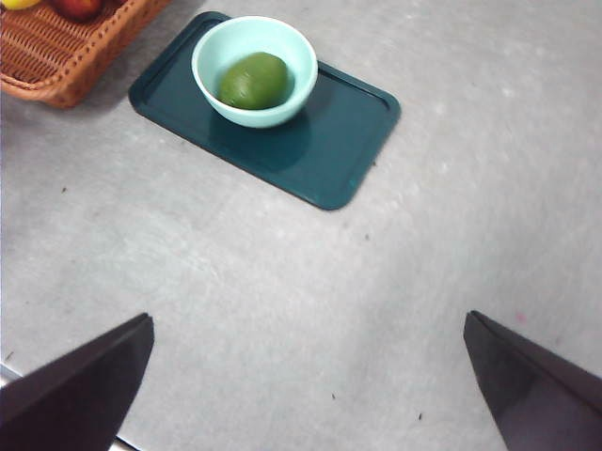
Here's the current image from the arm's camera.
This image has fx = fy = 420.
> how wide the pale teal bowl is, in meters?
0.119 metres
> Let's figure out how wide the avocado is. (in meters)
0.065 metres
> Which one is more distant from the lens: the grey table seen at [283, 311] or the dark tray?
the dark tray
